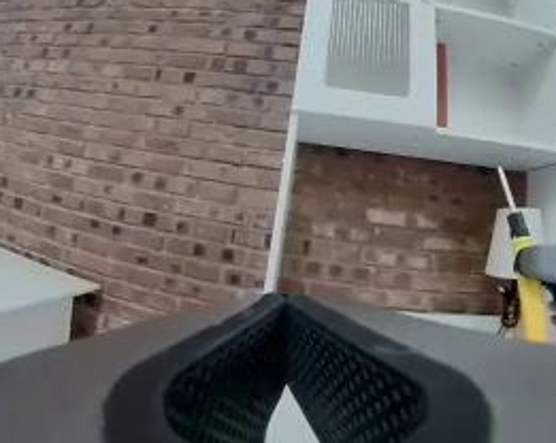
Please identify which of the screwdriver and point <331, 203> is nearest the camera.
The screwdriver.
